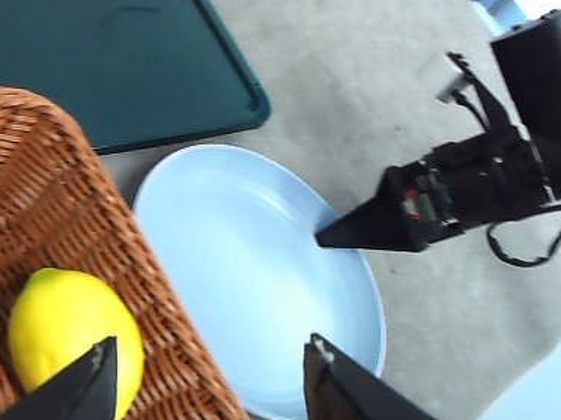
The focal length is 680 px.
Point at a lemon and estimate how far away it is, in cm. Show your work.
Location: (66, 310)
Edge pixels: (9, 316), (143, 361)
Apparent size = √((143 - 9)² + (361 - 316)²) = 141 px
Physical size ≈ 6.5 cm
Depth = focal length × physical size / apparent size = 680 × 6.5 / 141 = 31.3 cm
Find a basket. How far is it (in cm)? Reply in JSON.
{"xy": [18, 197], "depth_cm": 37.6}
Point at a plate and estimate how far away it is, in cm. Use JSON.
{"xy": [229, 220], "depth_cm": 48.9}
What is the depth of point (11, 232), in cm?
37.5
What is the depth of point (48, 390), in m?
0.106
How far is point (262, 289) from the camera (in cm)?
47.3
